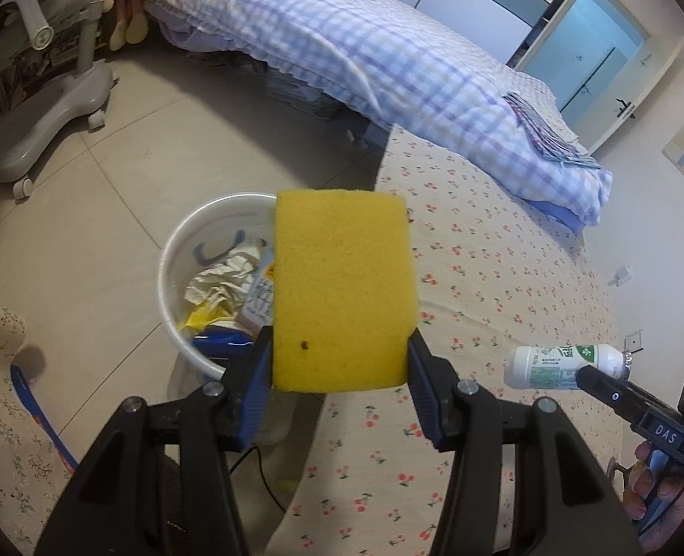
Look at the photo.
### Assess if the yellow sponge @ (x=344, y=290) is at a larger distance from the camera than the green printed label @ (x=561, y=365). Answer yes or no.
no

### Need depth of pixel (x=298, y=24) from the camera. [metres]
0.455m

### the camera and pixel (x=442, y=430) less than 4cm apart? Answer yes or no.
no

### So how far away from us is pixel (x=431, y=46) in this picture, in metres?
0.451m

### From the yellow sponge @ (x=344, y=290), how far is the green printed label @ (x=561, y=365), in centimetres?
18.7cm

